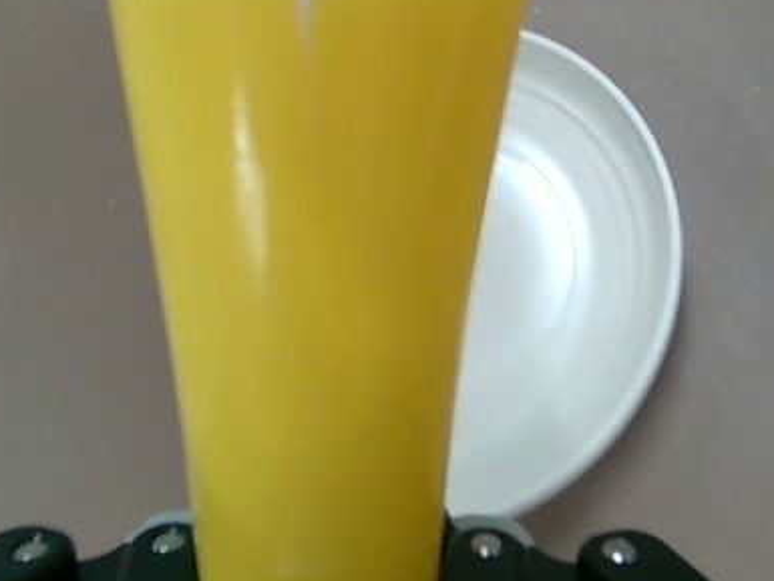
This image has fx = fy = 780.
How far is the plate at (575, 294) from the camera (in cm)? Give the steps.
Actual size ~ 14.7 cm
Opposite edges: (539, 503), (612, 83)
Size in the image = sqrt((612 - 539)**2 + (503 - 83)**2) = 426 px
Depth = focal length * actual size / size in the image = 780 * 14.7 / 426 = 26.9 cm
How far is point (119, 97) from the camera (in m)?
0.409
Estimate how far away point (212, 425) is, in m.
0.092
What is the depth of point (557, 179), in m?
0.296
